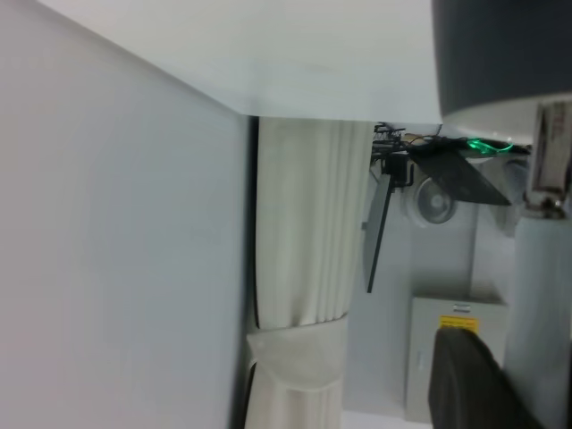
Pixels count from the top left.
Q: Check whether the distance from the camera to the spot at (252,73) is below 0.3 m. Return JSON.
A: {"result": false}
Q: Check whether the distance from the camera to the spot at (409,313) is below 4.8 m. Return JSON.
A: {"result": true}
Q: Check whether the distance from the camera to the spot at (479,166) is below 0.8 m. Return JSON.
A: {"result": false}
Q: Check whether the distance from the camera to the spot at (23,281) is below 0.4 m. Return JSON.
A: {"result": true}
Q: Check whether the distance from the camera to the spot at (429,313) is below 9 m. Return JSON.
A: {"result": true}
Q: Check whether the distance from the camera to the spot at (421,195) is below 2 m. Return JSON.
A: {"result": false}
